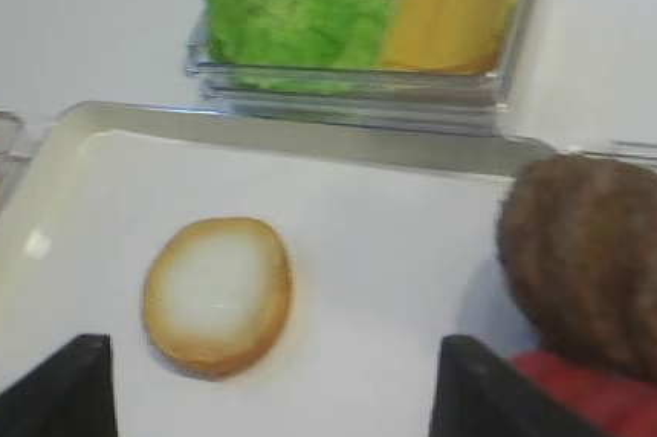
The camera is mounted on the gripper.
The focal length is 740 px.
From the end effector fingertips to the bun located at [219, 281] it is 307 mm.
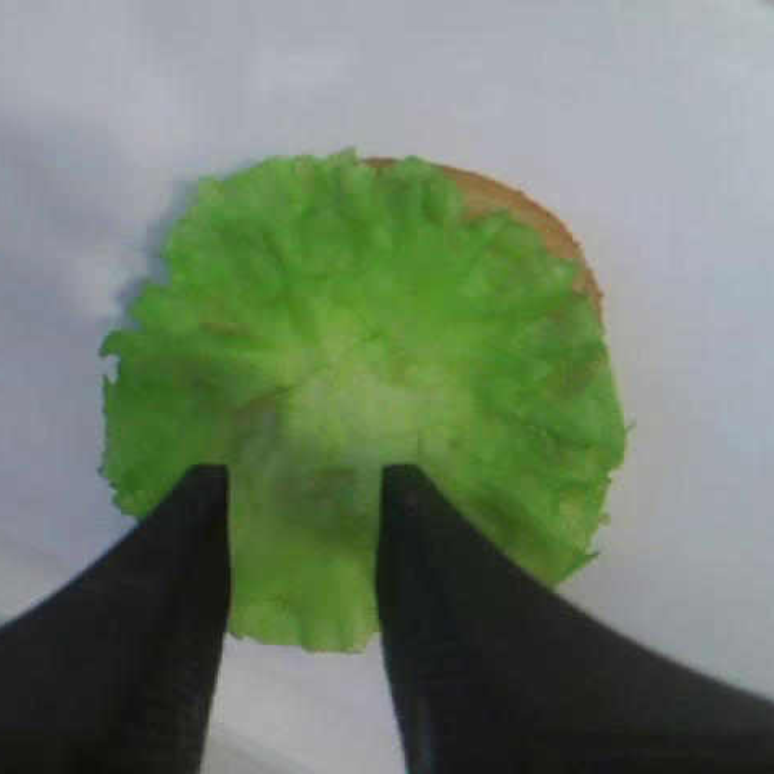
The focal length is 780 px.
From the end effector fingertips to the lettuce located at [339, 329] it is 65 mm.
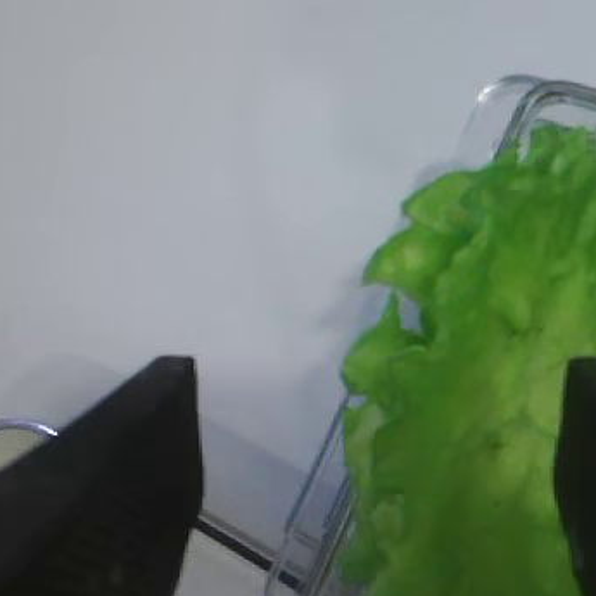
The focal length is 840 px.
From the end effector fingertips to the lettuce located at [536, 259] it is 66 mm.
